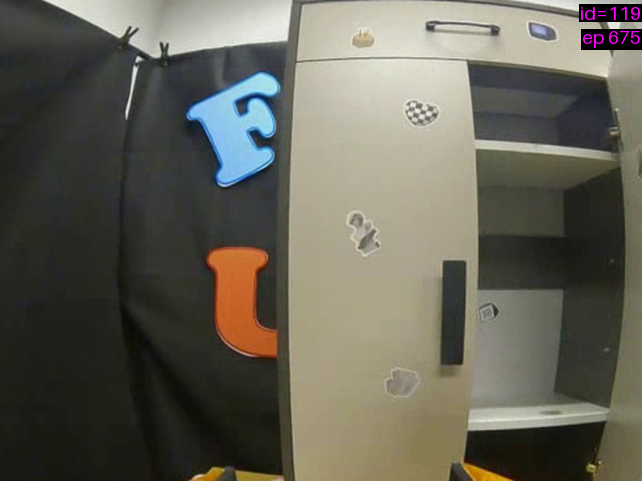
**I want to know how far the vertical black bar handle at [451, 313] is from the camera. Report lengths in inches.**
19.4

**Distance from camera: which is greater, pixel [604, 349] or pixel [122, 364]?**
pixel [122, 364]

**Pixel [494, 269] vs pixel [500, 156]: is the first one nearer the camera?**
no

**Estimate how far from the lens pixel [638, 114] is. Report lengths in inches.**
15.7

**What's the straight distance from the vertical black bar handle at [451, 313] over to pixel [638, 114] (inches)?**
15.4

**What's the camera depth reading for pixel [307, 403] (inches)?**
21.1

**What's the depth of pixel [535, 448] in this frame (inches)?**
23.8

